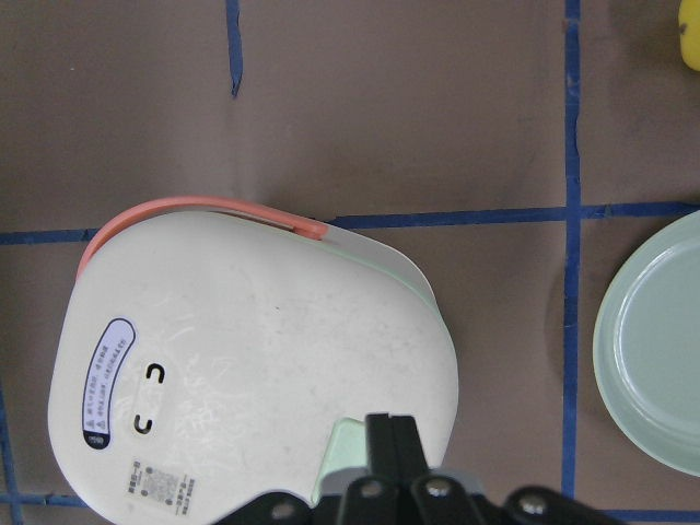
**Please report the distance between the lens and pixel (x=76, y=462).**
23.3 centimeters.

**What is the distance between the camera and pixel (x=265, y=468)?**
22.0 centimeters.

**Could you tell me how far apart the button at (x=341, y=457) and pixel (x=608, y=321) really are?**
24.1 centimeters.

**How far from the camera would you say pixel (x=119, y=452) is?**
22.9 centimeters.

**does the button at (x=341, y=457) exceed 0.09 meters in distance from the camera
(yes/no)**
Yes.

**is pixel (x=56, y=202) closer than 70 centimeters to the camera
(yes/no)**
Yes.

